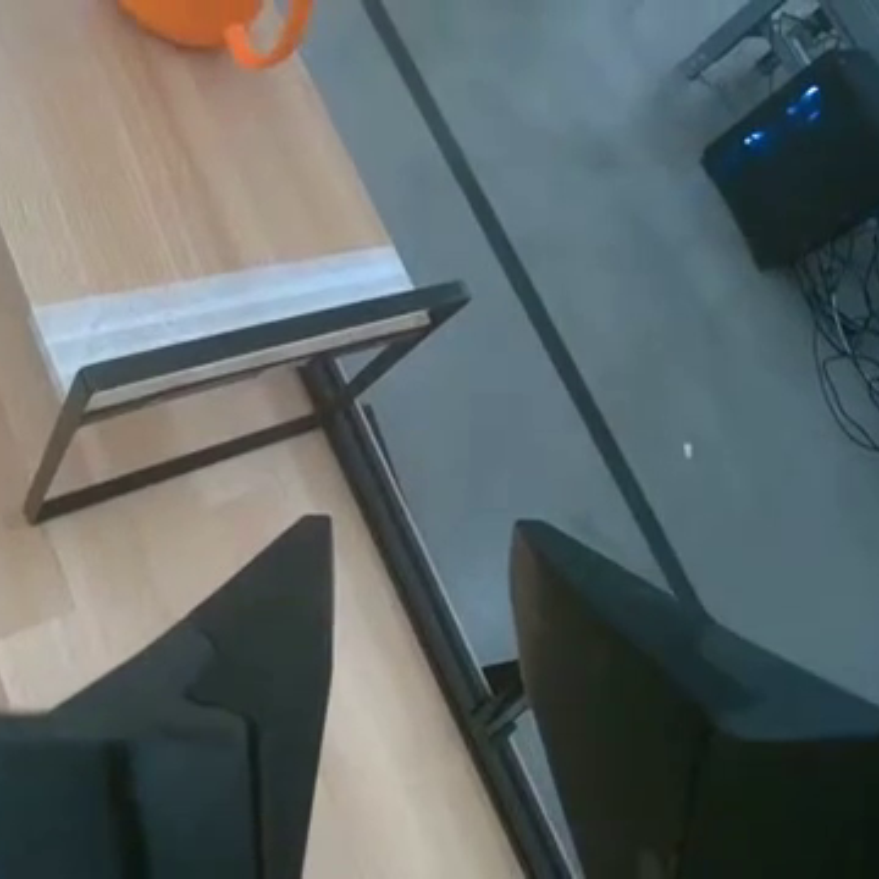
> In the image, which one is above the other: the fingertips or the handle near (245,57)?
the handle near (245,57)
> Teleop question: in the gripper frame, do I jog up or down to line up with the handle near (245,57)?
up
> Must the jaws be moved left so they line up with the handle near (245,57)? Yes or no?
yes
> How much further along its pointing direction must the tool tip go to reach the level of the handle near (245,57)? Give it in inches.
roughly 13.6 inches
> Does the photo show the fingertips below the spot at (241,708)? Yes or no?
no
